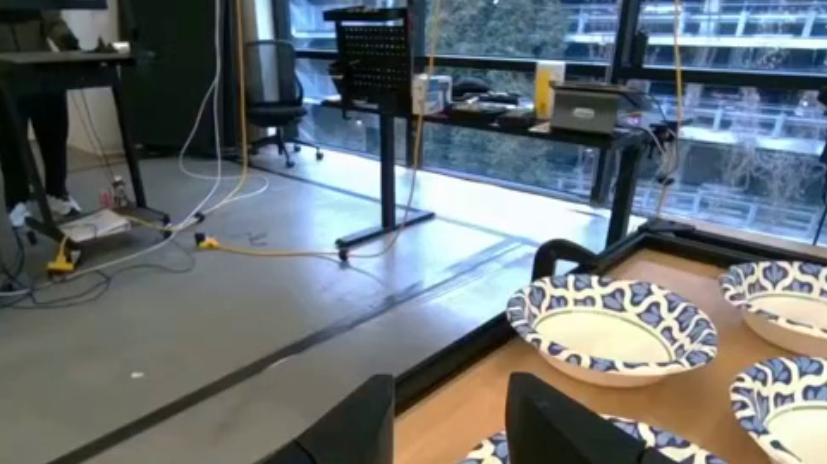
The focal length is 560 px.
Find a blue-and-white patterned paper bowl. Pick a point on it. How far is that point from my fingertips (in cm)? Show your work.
Where the fingertips would meet: pixel (454, 398), depth ≈ 11.0 cm
Blue-and-white patterned paper bowl: pixel (616, 330), depth ≈ 52.7 cm
Forward = object depth − fingertip depth = 52.7 − 11.0 = 41.7 cm
Right of the fingertips ≈ 19.3 cm
Down from the fingertips ≈ 0.9 cm
Straight-line distance = √(forward² + right² + down²) = √(41.7² + 19.3² + 0.9²) = 46.0 cm
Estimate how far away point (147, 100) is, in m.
4.123
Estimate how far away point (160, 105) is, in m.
4.142
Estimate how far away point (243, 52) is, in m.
3.939
